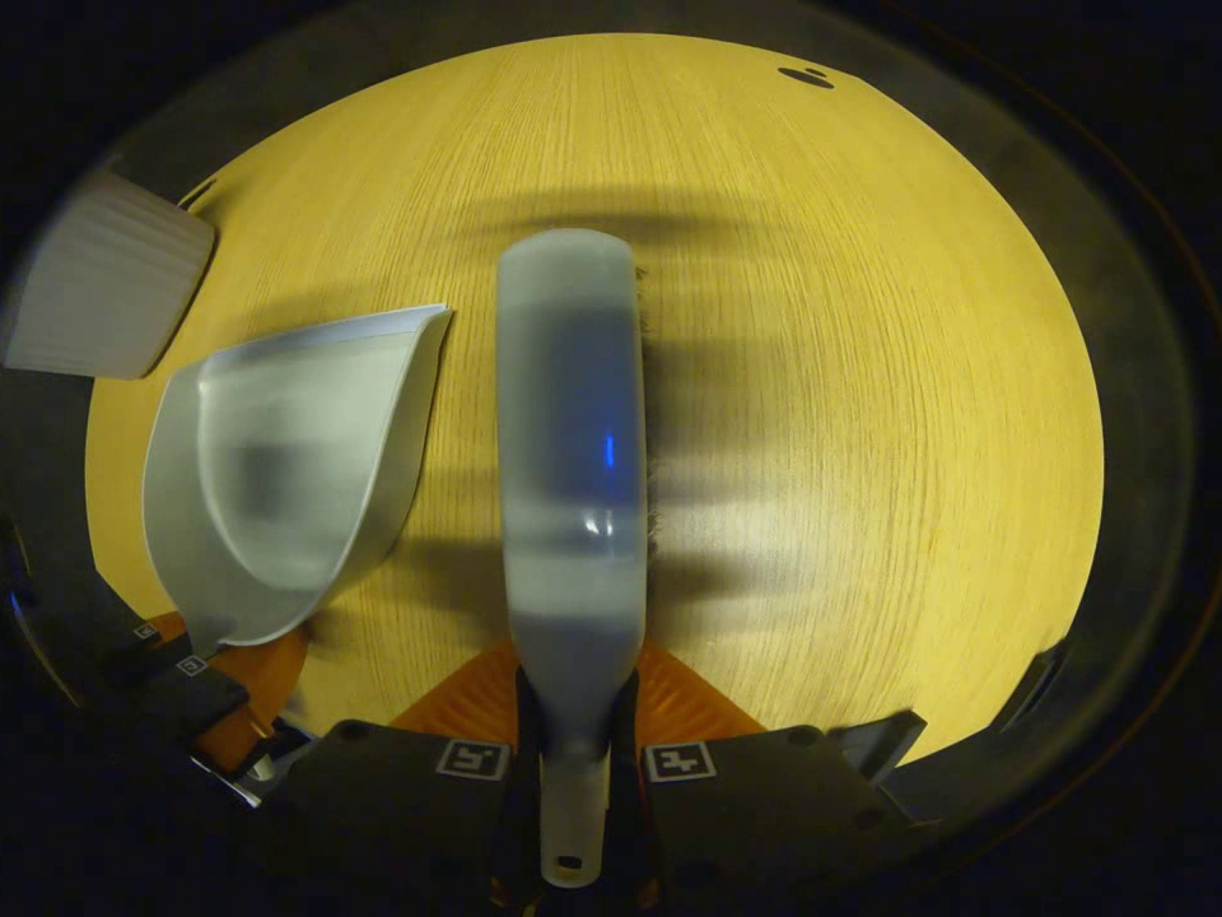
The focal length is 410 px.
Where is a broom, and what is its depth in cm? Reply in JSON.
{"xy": [573, 459], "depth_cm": 9.8}
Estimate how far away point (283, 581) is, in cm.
15.7
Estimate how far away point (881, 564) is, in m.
0.126
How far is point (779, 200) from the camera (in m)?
0.131
